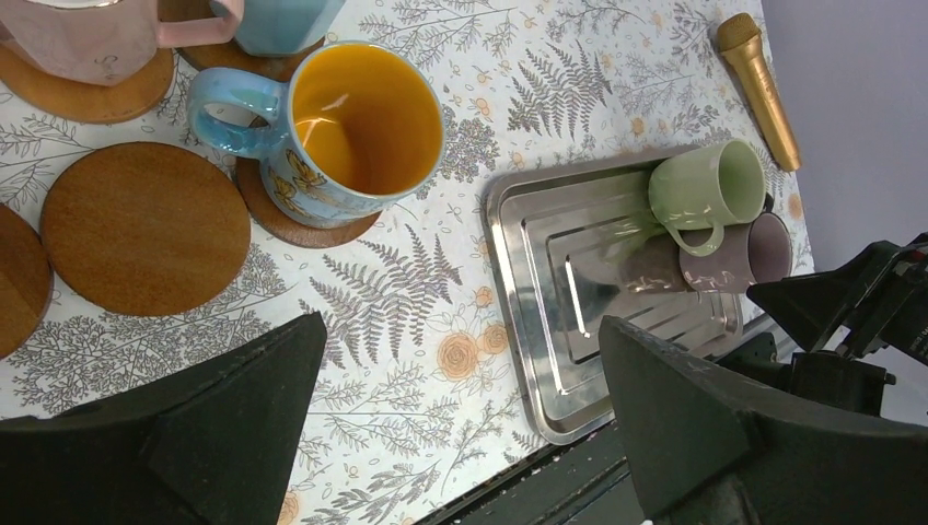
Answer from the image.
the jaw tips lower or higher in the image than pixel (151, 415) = higher
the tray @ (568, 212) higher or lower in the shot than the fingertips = higher
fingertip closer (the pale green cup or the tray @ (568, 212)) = tray
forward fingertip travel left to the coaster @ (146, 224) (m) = 0.123
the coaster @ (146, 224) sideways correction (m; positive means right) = -0.196
